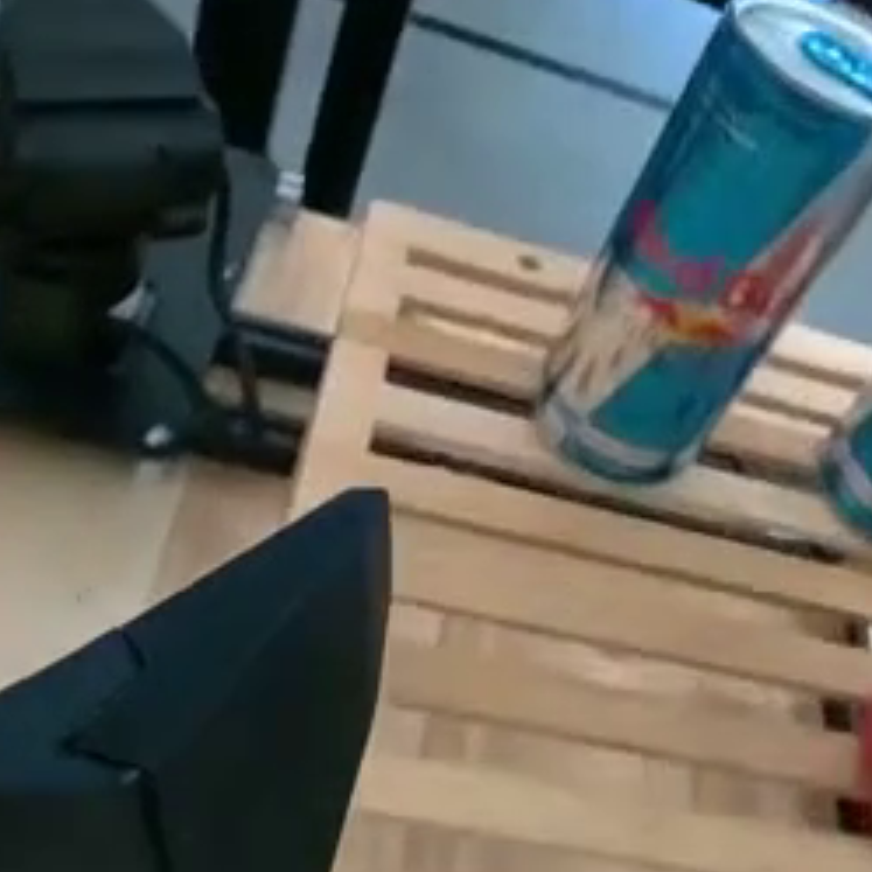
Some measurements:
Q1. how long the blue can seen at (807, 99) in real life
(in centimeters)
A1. 13.9

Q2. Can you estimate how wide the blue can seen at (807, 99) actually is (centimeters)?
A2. 4.7

